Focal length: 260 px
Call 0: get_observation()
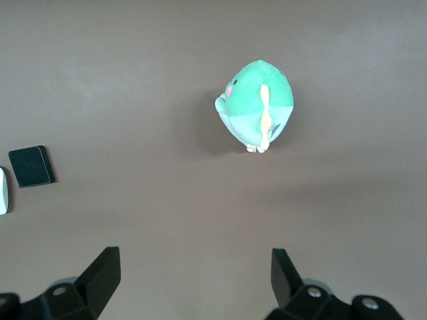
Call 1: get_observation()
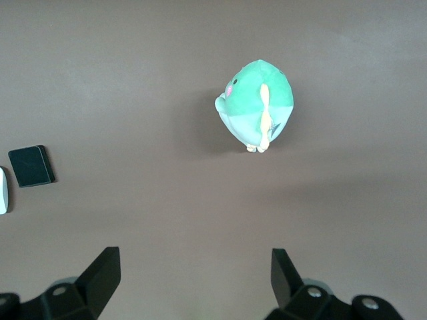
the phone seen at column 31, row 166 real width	3 inches.
